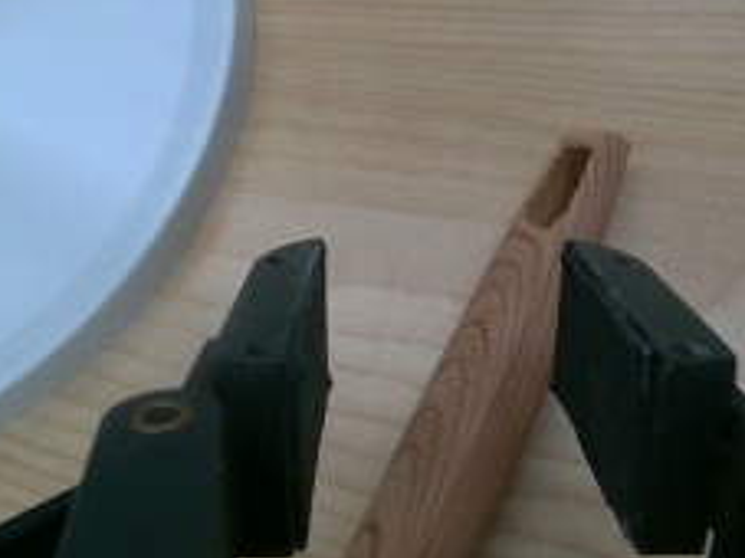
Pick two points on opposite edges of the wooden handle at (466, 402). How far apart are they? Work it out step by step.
True size ≈ 2.1 cm
Edges: (427, 384), (527, 432)
Apparent size = √((527 − 427)² + (432 − 384)²) = 111 px
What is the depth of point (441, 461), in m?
0.126
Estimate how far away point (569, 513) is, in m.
0.140
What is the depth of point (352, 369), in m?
0.157
